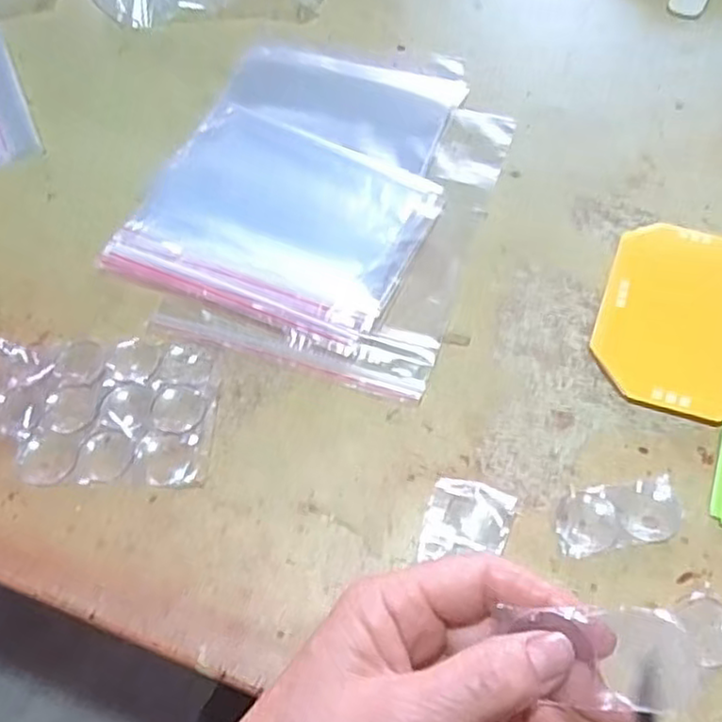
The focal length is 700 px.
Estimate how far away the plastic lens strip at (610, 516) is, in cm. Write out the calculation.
Opposite edges: (554, 531), (681, 506)
Physical span ≈ 6.2 cm
Apparent span = sqrt((681 - 554)^2 + (531 - 506)^2) = 129 px
Distance = focal length * physical span / apparent span = 700 * 6.2 / 129 = 33.6 cm
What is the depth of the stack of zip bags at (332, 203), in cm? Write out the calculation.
Opposite edges: (103, 249), (435, 363)
Physical span ≈ 23.6 cm
Apparent span = sqrt((435 - 103)^2 + (363 - 249)^2) = 351 px
Distance = focal length * physical span / apparent span = 700 * 23.6 / 351 = 47.1 cm
